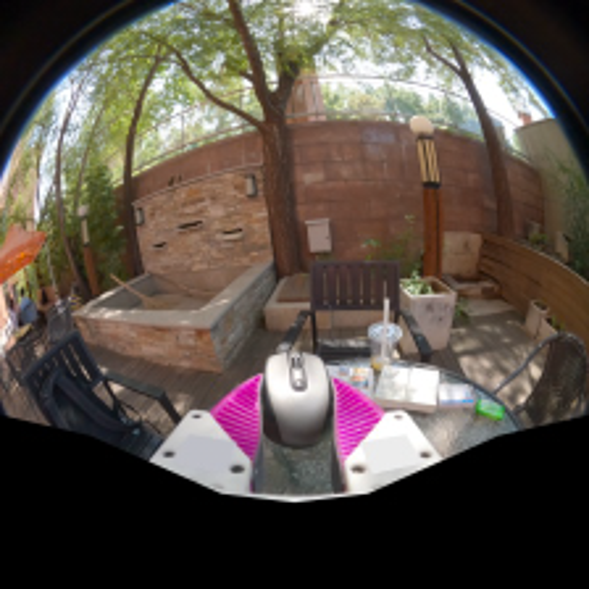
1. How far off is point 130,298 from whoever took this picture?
317.2 cm.
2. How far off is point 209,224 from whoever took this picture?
326.2 cm.
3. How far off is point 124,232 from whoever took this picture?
340.8 cm.
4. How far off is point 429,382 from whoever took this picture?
45.1 cm.
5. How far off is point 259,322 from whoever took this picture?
254.6 cm.
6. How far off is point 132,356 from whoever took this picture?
200.4 cm.
